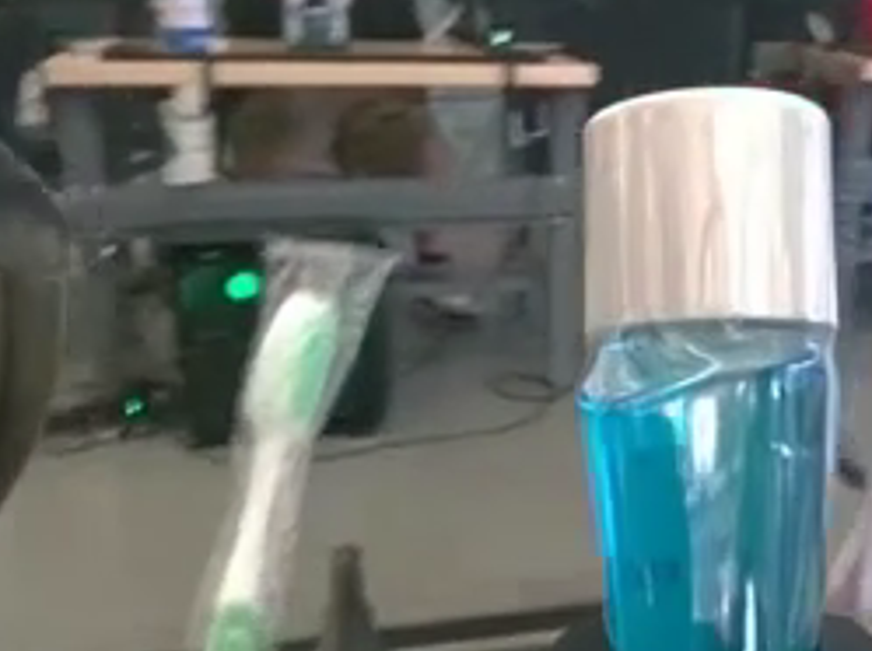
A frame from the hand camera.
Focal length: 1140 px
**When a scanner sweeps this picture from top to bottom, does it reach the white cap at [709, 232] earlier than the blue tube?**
yes

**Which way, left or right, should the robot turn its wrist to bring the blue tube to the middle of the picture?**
right

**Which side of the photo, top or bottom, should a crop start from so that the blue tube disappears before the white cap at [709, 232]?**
bottom

